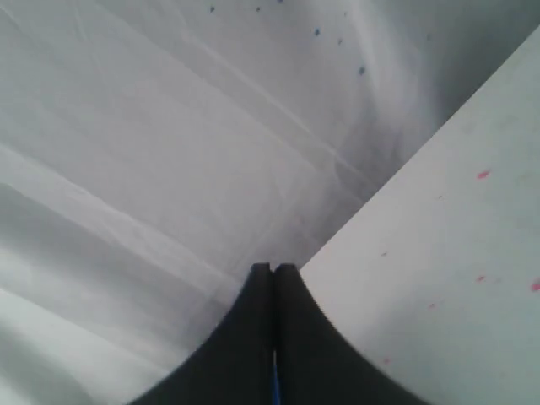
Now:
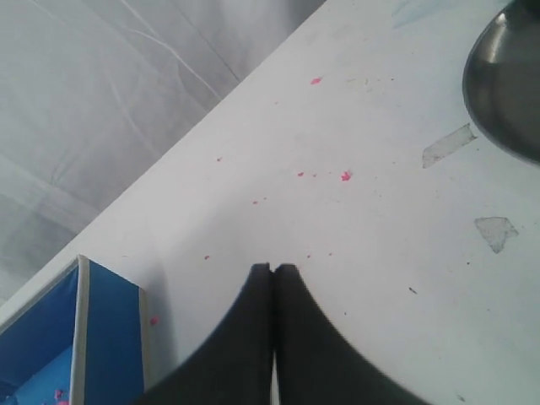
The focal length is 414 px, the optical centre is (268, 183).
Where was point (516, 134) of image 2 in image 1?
out of view
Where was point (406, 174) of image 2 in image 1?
out of view
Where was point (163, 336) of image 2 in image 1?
out of view
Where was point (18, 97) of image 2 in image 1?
[206, 202]
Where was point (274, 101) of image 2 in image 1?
[438, 195]
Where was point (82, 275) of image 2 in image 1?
hidden
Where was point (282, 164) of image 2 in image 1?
[461, 266]
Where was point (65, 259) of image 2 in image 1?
hidden
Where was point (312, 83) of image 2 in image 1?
[479, 177]
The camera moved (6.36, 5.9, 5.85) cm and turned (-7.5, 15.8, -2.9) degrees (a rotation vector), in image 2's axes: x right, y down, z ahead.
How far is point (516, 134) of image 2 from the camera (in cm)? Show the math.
In image 1: out of view, so can't triangulate
Depth: about 33.3 cm
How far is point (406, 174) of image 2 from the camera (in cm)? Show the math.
In image 1: out of view, so can't triangulate
Depth: about 38.0 cm
